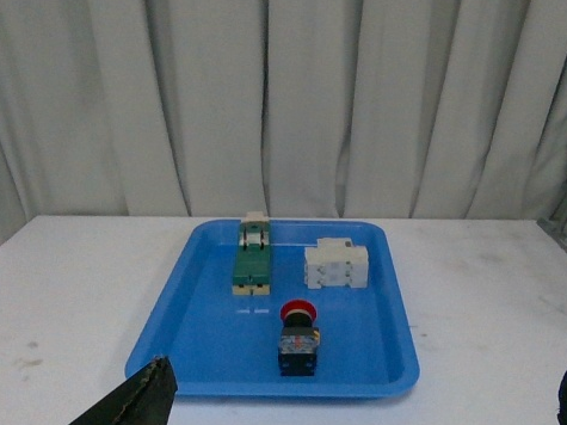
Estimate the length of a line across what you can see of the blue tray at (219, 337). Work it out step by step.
True span ≈ 26.7 cm
Edges: (154, 307), (403, 309)
Span in the image = √((403 - 154)² + (309 - 307)²) = 249 px
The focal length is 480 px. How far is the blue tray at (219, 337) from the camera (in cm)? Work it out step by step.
Distance from the camera = focal length × true span / span in the image = 480 × 26.7 / 249 = 51.5 cm
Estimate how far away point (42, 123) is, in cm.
67.4
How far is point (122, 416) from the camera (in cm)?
7.9
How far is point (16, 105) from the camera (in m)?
0.66
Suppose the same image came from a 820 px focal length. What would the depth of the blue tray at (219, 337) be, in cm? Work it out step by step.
Distance from the camera = focal length × true span / span in the image = 820 × 26.7 / 249 = 87.9 cm
